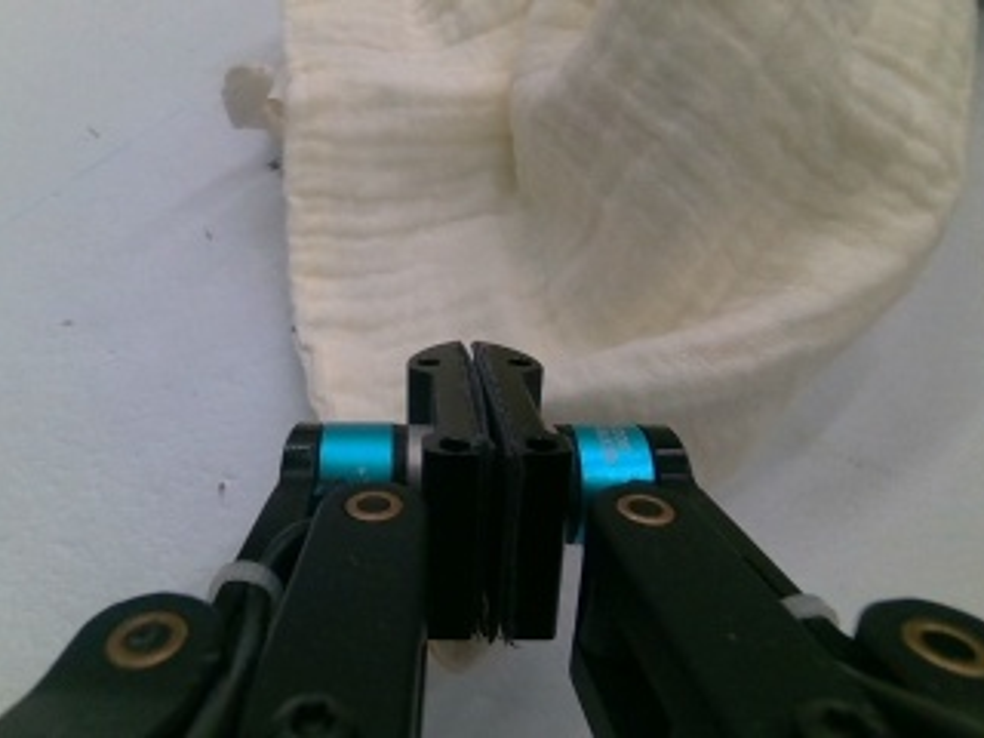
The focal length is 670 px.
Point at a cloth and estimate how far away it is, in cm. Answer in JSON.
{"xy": [622, 186], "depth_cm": 13.3}
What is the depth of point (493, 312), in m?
0.140
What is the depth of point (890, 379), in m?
0.135
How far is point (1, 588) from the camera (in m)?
0.126
